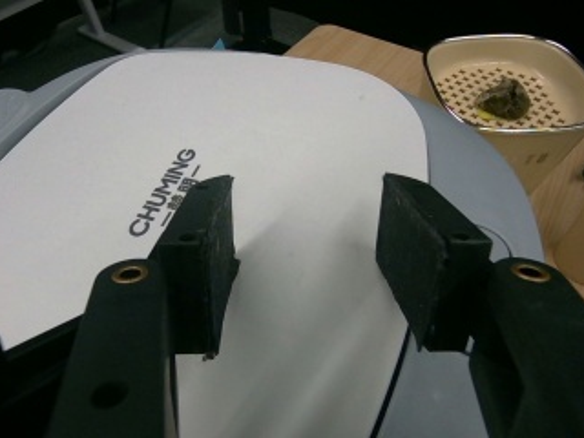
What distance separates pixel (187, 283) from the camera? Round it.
8 centimetres.
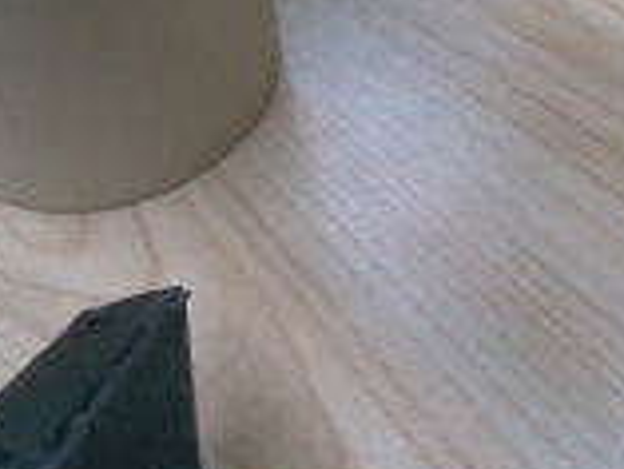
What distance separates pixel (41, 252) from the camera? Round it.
12 centimetres.
